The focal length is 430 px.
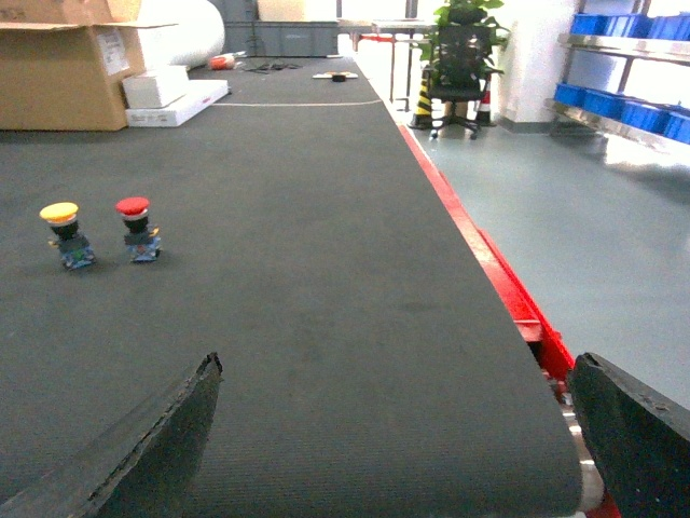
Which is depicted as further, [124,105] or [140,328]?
[124,105]

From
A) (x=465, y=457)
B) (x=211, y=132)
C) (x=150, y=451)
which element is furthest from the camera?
(x=211, y=132)

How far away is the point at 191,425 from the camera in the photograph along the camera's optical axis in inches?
3.38

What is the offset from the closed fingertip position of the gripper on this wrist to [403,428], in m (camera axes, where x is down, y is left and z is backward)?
(0.108, -0.034, -0.251)

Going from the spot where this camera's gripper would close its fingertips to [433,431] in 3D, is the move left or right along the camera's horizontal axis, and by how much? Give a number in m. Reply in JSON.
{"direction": "right", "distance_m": 0.058}

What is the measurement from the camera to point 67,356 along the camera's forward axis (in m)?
0.415

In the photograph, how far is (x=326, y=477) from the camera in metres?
0.327

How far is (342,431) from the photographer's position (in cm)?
34.9

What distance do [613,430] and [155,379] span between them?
1.273ft

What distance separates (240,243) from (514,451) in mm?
434

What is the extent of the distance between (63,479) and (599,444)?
0.329 ft

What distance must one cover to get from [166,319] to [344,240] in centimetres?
27.0

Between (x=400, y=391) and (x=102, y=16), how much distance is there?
1274 mm

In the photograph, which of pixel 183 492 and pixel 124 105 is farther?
pixel 124 105

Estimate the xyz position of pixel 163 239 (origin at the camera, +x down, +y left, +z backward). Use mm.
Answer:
(-42, 269, -623)

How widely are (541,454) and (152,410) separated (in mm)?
349

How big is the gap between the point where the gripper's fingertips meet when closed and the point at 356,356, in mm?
323

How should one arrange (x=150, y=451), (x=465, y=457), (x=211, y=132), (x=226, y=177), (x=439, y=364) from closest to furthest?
(x=150, y=451)
(x=465, y=457)
(x=439, y=364)
(x=226, y=177)
(x=211, y=132)

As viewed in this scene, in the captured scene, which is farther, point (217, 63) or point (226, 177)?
point (217, 63)

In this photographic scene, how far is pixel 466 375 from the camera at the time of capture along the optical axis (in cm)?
39.9

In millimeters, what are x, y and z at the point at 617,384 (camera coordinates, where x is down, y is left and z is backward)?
(22, -51, -83)

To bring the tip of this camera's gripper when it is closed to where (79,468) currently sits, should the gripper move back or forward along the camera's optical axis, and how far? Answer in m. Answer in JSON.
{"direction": "back", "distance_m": 0.035}

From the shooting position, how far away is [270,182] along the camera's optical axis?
0.835 metres

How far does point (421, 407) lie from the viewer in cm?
36.9

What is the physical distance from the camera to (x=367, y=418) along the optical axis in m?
0.359

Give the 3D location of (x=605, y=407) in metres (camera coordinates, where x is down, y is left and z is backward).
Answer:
(0.028, -0.051, -0.087)

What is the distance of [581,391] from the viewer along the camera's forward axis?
0.311 ft
